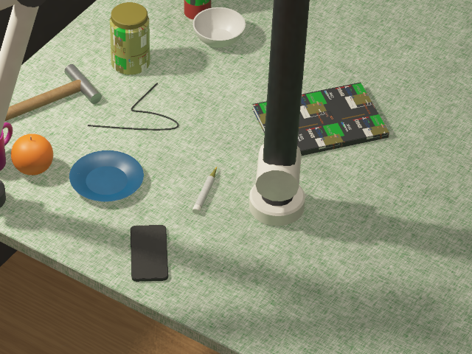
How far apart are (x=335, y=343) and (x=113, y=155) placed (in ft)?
2.101

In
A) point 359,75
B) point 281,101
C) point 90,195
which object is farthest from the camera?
point 359,75

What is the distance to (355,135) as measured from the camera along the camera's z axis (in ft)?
12.274

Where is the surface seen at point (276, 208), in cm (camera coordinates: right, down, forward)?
(7.9, 6.0, 355.5)

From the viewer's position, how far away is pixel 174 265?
3.488 meters

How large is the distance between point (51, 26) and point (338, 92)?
0.875 meters

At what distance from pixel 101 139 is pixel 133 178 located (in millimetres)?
144

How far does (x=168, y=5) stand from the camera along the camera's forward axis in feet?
13.312

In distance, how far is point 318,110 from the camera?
379.3 cm

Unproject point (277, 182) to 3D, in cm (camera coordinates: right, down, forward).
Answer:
(7.9, 1.0, 349.7)

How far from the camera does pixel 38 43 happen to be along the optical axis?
436.7 centimetres

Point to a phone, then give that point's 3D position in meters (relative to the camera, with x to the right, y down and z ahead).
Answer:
(149,253), at (-0.165, 0.145, 3.498)

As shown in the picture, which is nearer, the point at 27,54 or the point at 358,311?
the point at 358,311

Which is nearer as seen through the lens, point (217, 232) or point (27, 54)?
point (217, 232)

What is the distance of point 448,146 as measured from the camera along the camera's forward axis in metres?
3.744

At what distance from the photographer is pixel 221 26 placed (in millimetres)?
3995

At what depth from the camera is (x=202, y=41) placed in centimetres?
393.9

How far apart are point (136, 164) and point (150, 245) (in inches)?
8.63
